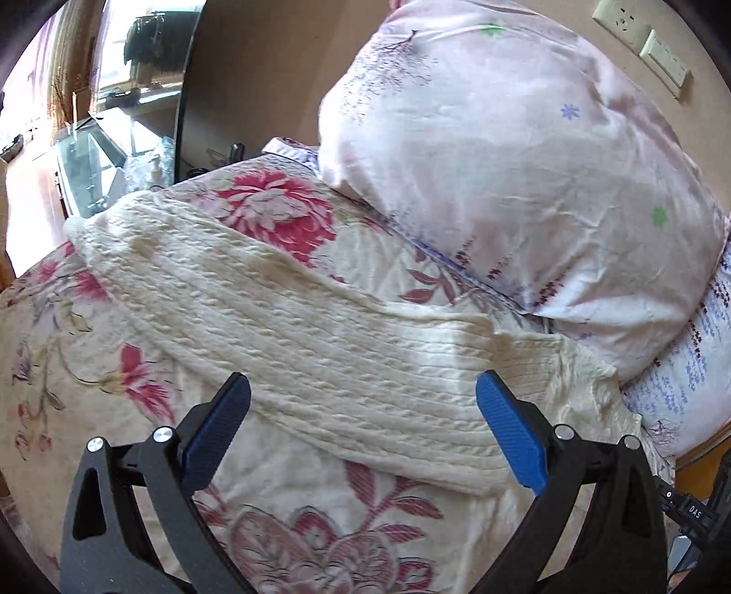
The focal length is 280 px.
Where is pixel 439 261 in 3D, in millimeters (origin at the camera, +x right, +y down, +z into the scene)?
(78, -39, 283)

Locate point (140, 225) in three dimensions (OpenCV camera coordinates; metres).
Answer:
(-0.177, -0.058, 0.163)

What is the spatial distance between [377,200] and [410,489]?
24.8 centimetres

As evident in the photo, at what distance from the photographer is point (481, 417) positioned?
0.173 m

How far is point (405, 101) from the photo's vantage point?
208mm

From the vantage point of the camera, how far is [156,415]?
0.353 ft

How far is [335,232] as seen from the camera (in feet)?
0.815

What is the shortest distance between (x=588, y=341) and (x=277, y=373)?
31.7cm

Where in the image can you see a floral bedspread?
[92, 329]

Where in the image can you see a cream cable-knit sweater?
(292,320)

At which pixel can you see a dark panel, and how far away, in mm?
(219, 77), 395 mm

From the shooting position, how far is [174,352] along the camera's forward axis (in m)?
0.131

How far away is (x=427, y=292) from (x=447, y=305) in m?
0.022

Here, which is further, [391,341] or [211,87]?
[211,87]

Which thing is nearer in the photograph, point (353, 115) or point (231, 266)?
point (231, 266)

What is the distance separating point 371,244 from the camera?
0.255m

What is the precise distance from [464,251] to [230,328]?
0.213 metres

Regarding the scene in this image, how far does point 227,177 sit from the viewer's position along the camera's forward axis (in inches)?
9.65

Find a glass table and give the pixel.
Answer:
(92,160)

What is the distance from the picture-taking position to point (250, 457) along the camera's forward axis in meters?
0.118

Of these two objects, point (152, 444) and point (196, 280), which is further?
point (196, 280)
